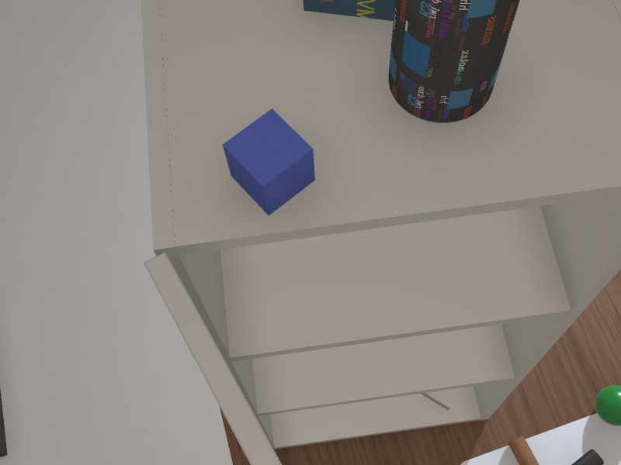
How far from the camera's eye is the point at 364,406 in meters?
1.12

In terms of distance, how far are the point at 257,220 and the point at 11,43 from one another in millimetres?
2035

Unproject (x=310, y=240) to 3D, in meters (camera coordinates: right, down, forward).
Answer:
(0.000, 0.008, 0.705)

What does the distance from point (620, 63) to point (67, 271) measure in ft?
5.39

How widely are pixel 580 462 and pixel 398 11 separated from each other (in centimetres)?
85.4

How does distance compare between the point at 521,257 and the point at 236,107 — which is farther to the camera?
the point at 521,257

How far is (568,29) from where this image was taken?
0.50 m

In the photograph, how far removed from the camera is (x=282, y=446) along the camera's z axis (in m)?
1.10

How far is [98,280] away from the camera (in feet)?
6.20

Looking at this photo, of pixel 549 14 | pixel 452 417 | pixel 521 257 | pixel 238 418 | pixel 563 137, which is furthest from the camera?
pixel 452 417

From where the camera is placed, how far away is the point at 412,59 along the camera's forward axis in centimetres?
42.5

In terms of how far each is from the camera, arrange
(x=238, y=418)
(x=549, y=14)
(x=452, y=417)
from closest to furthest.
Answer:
(x=238, y=418), (x=549, y=14), (x=452, y=417)

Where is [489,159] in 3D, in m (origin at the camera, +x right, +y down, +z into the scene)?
(0.109, -0.045, 0.460)

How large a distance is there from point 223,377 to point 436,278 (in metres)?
0.32

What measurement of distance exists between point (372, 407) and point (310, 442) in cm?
10.5

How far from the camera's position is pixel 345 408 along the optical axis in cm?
111.6

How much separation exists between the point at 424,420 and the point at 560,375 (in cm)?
21.9

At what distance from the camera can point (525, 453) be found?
1.07m

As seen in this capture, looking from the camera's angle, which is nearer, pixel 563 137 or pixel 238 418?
pixel 238 418

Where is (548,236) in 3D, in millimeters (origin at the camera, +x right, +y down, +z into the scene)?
(219, 4, 698)

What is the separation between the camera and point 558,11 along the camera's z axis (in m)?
0.51

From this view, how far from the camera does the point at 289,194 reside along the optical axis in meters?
0.45

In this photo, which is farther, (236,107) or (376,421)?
(376,421)
